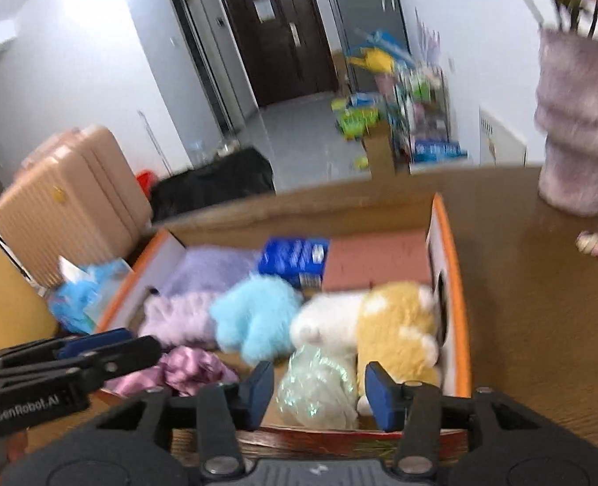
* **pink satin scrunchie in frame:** Yes.
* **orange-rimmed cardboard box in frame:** Yes.
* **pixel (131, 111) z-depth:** 238.9 cm.
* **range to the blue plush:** 28.4 cm.
